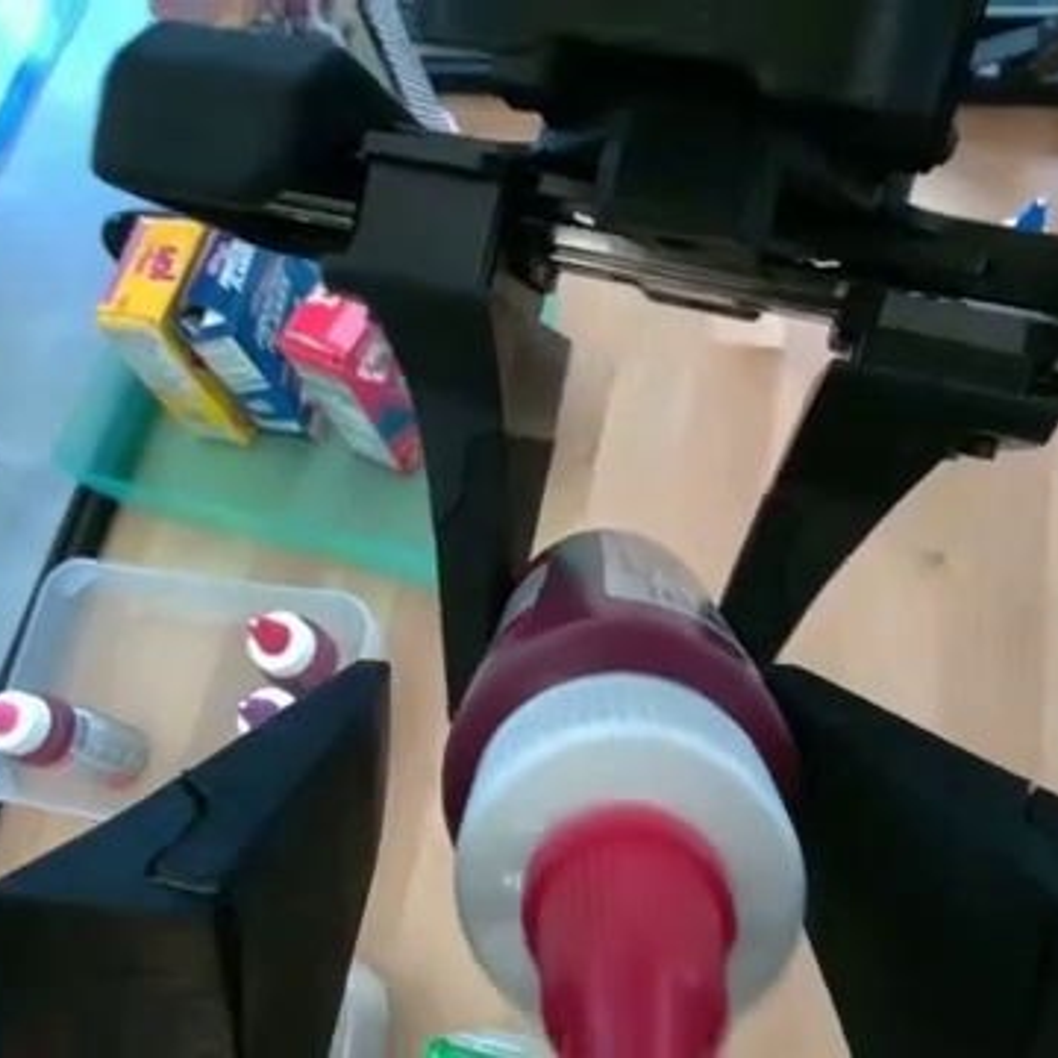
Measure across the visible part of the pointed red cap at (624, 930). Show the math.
Real span ≈ 1.4 cm
Edge pixels: (527, 930), (733, 930)
Span in the image = 733 - 527 = 206 px
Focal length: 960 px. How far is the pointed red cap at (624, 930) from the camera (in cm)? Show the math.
Depth = focal length * real span / span in the image = 960 * 1.4 / 206 = 6.5 cm
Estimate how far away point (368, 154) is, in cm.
14.3
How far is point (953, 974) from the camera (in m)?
0.068
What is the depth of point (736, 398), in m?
0.542
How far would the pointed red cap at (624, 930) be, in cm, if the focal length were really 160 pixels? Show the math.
Depth = focal length * real span / span in the image = 160 * 1.4 / 206 = 1.1 cm
